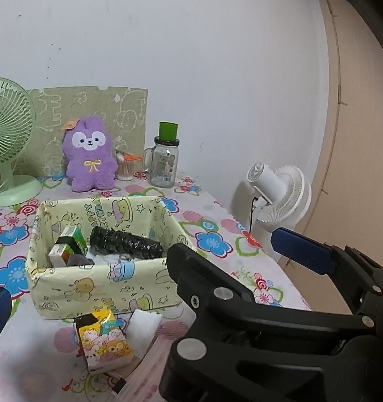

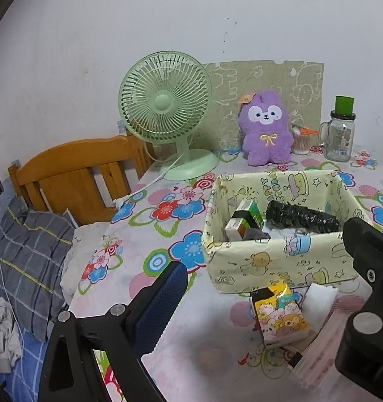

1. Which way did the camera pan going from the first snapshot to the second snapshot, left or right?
Left
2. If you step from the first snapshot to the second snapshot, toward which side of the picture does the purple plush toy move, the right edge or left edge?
Right edge
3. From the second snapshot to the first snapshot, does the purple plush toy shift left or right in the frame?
Left
